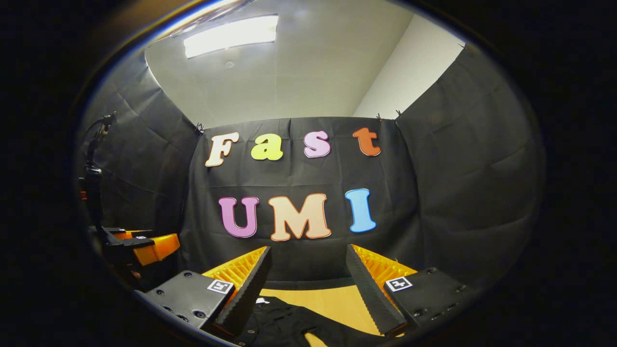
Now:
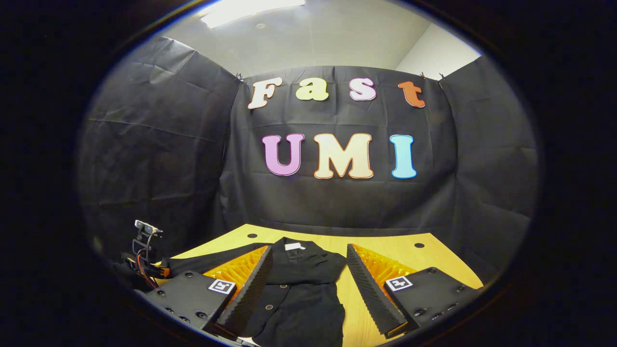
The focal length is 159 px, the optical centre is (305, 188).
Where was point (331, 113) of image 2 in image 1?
[285, 174]
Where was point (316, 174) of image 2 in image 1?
[273, 237]
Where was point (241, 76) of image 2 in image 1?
[201, 127]
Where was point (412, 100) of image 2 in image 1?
[367, 149]
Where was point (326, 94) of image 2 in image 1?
[280, 153]
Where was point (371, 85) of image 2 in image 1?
[325, 138]
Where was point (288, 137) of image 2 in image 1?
[243, 200]
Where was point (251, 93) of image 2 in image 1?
[209, 148]
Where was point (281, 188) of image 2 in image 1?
[240, 248]
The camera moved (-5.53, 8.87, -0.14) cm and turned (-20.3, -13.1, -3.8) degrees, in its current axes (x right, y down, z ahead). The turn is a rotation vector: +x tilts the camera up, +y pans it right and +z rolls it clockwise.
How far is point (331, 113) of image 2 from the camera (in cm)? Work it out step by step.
Match in image 1: (285, 174)
Lens distortion: too large to triangulate
Depth by eye ≈ 92.4 cm
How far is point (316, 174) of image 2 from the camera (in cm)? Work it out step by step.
Match in image 1: (273, 237)
Lens distortion: too large to triangulate
Depth by eye ≈ 96.3 cm
